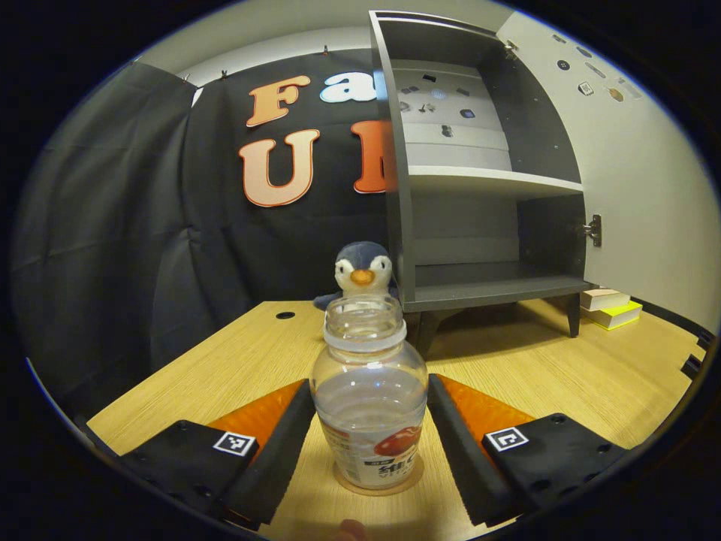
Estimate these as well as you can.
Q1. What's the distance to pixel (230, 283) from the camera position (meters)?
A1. 0.901 m.

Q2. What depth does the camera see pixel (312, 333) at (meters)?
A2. 0.566 m.

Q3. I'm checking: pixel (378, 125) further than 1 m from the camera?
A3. No.

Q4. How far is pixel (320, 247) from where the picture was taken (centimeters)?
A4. 82.4 cm.

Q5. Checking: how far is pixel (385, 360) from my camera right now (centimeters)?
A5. 11.3 cm.

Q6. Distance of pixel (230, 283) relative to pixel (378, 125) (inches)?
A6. 35.0 in.

